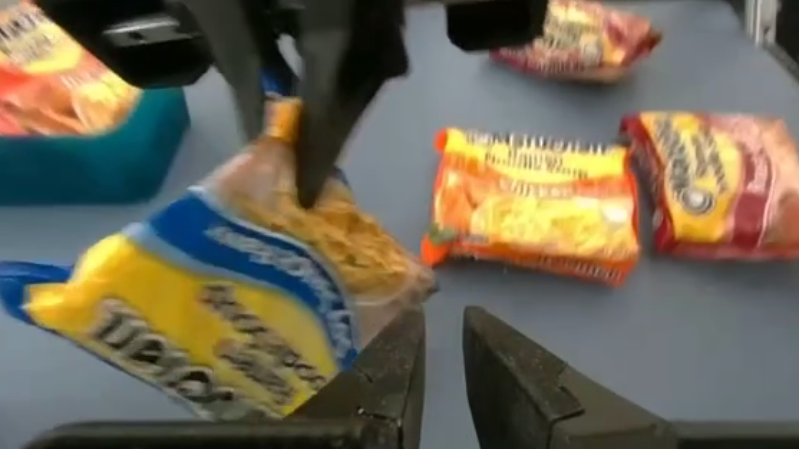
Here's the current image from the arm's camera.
| the packet located at [535, 194] physical width (millimeters) | 122 |
| the teal bin located at [32, 169] depth estimate (millimeters) | 292 |
